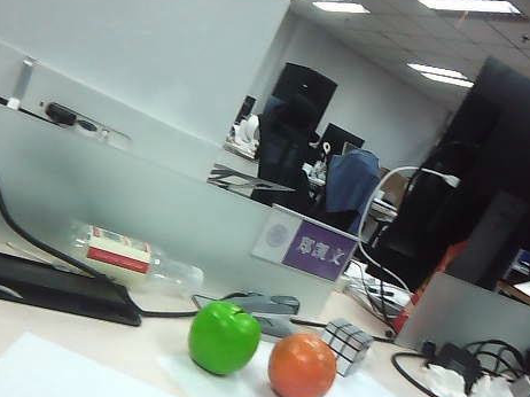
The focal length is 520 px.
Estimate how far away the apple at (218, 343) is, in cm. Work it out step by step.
Physical size: about 7.7 cm
Edges: (203, 367), (242, 309)
Apparent size = sqrt((242 - 203)^2 + (367 - 309)^2) = 70 px
Depth = focal length * physical size / apparent size = 520 * 7.7 / 70 = 57.2 cm
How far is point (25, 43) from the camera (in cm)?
75.4
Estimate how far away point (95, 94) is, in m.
0.785
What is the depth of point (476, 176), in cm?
110.9
